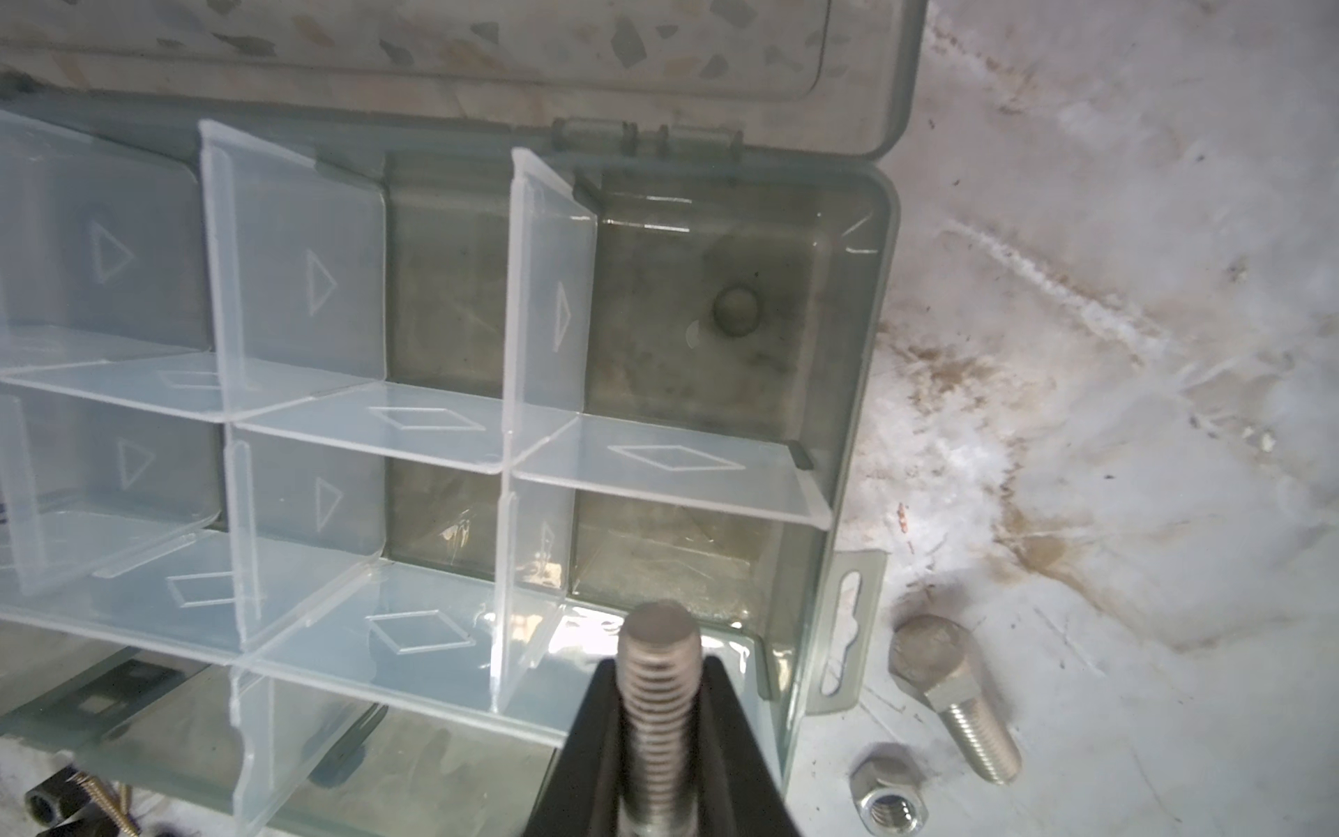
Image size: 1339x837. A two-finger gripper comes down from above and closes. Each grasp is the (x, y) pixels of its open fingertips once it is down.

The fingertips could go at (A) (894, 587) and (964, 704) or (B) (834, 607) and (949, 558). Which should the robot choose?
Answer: A

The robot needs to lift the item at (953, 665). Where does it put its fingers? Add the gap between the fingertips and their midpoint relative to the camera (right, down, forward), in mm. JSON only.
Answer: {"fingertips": [[867, 694], [984, 598]], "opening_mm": 48, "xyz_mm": [85, 70, 152]}

